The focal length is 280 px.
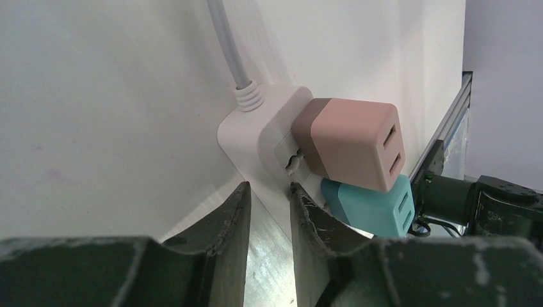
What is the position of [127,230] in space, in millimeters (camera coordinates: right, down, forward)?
(-64, 34, 120)

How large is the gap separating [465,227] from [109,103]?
43.0 cm

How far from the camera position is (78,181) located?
104 millimetres

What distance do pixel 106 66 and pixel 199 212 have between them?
3.20 inches

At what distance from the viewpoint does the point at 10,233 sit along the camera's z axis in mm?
93

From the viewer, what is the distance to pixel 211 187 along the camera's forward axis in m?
0.149

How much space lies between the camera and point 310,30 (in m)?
0.183

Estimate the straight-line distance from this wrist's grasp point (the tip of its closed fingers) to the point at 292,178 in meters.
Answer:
0.013

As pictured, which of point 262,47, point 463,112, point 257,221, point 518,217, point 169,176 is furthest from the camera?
point 463,112

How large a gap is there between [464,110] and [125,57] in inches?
25.24

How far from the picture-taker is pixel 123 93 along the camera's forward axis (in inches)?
4.32

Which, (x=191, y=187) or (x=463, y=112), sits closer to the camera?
(x=191, y=187)

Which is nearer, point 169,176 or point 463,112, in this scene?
point 169,176

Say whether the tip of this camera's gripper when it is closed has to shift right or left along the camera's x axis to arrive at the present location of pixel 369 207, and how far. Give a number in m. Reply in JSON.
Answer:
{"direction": "right", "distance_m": 0.055}

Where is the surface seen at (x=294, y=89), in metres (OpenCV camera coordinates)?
(0.011, -0.033, 0.139)

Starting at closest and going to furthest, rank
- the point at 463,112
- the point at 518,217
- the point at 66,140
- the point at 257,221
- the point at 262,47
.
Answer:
the point at 66,140
the point at 262,47
the point at 257,221
the point at 518,217
the point at 463,112

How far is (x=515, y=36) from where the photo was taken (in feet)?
1.561

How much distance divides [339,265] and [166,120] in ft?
0.340

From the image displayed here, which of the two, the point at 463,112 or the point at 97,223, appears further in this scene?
the point at 463,112

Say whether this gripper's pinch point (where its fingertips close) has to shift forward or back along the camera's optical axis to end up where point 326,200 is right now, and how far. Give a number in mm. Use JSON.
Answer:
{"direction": "forward", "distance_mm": 28}

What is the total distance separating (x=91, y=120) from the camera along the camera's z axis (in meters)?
0.103

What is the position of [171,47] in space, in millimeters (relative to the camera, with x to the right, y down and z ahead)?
(-44, -47, 120)

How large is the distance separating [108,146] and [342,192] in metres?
0.120

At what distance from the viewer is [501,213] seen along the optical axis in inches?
12.50

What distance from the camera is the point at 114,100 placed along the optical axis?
0.108 m

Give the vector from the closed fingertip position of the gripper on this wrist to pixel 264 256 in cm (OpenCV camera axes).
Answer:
(-0.5, 5.3, 4.2)

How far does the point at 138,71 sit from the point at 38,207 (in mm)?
62
